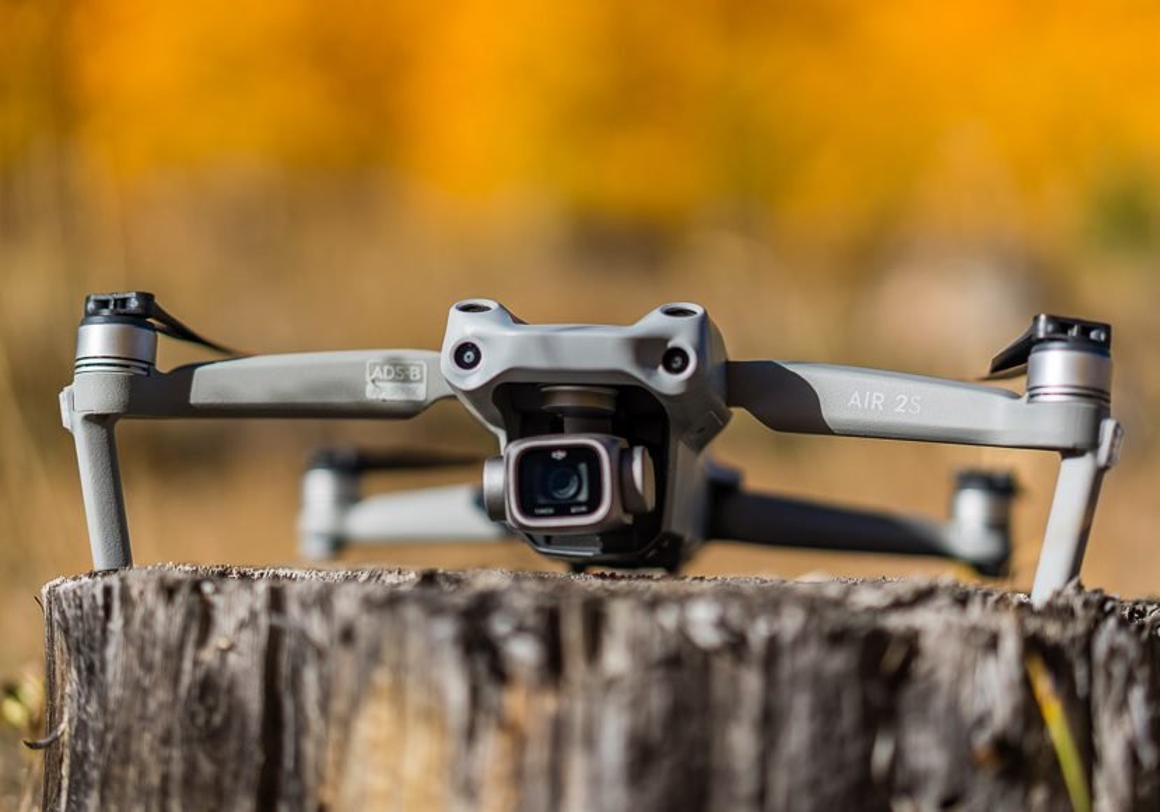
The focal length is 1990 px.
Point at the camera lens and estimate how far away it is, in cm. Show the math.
Position in the image: (560, 480)
Edge pixels: (517, 487), (600, 475)
Size in pixels = √((600 − 517)² + (487 − 475)²) = 84 px
True size ≈ 2.0 cm
Distance from the camera = focal length × true size / size in pixels = 1990 × 2.0 / 84 = 47.4 cm
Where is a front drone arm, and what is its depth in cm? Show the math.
Position in the image: (214, 395)
Edge pixels: (66, 426), (438, 361)
Size in pixels = √((438 − 66)² + (426 − 361)²) = 378 px
True size ≈ 9.5 cm
Distance from the camera = focal length × true size / size in pixels = 1990 × 9.5 / 378 = 50.0 cm
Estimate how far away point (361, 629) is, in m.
0.40
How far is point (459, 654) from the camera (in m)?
0.39
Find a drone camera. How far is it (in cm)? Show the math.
Position in the image: (570, 483)
Edge pixels: (484, 487), (654, 480)
Size in pixels = √((654 − 484)² + (487 − 480)²) = 170 px
True size ≈ 3.9 cm
Distance from the camera = focal length × true size / size in pixels = 1990 × 3.9 / 170 = 45.7 cm
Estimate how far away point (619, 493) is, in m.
0.46
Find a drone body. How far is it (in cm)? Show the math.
Position in the image: (616, 436)
Edge pixels: (62, 402), (1111, 461)
Size in pixels = √((1111 − 62)² + (461 − 402)²) = 1051 px
True size ≈ 25.4 cm
Distance from the camera = focal length × true size / size in pixels = 1990 × 25.4 / 1051 = 48.1 cm
